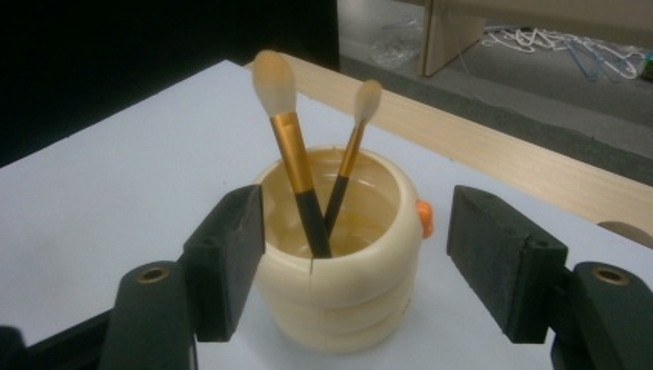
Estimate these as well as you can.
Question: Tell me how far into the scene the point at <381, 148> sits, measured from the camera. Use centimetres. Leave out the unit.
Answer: 35.5

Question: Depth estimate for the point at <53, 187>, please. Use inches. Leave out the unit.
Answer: 14.1

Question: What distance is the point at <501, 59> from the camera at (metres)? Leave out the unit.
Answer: 1.780

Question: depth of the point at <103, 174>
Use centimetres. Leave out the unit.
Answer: 36.5

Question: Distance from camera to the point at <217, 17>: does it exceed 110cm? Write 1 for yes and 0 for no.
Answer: 0

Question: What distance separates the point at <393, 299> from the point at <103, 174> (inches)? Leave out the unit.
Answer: 13.5

